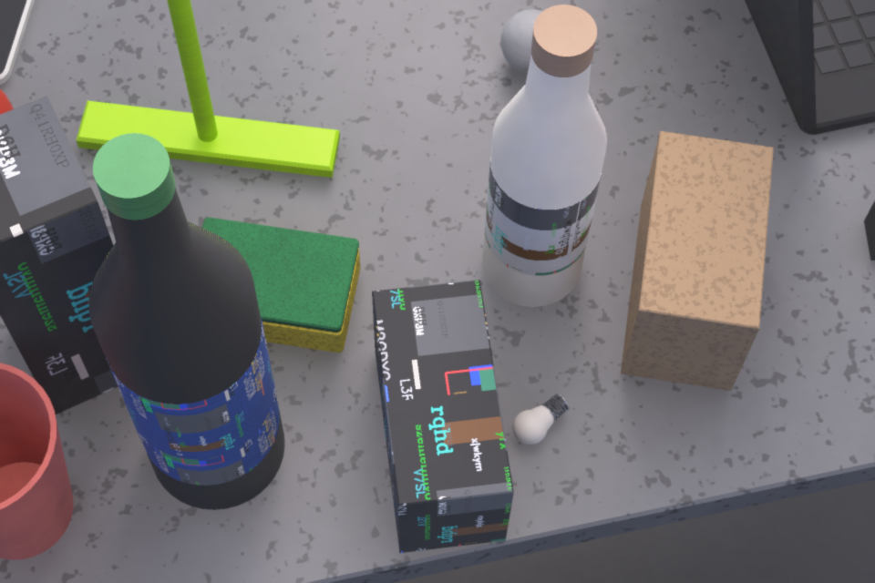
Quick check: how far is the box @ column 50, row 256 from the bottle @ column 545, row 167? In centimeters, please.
I get 24.9 cm.
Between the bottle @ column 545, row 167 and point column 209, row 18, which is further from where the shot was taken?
Point column 209, row 18, it's more distant.
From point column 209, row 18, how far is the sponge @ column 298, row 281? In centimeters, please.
I get 22.4 cm.
